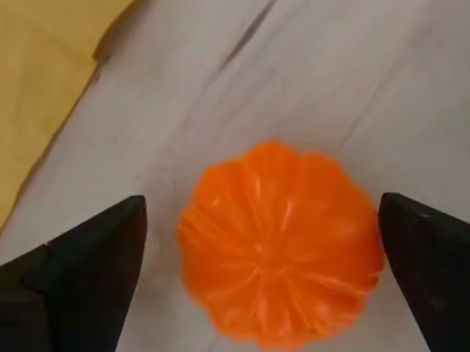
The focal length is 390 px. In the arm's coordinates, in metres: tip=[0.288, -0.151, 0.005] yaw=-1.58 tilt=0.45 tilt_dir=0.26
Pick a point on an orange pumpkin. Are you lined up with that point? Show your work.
Orange pumpkin: at (278, 244)
Going straight down, the gripper lands at: (254, 212)
Offset right in the image: about 0.006 m
Offset up in the image: about -0.005 m
Image right, in the arm's axes = (cos(yaw), sin(yaw)) = (cos(-1.58), sin(-1.58)) = (-0.009, -1.000)
Image up, in the arm's axes = (-sin(yaw), cos(yaw)) = (1.000, -0.009)
Move = offset right * image right + offset up * image up = 0.006 * (-0.009, -1.000) + (-0.005) * (1.000, -0.009) = (-0.005, -0.006) m
Goal = tip + move = (0.288, -0.151) + (-0.005, -0.006) = (0.283, -0.157) m
Distance to move = sqrt((-0.005)^2 + (-0.006)^2) = 0.008 m
Lined up (within 0.02 m)? 0.008 < 0.02, so yes
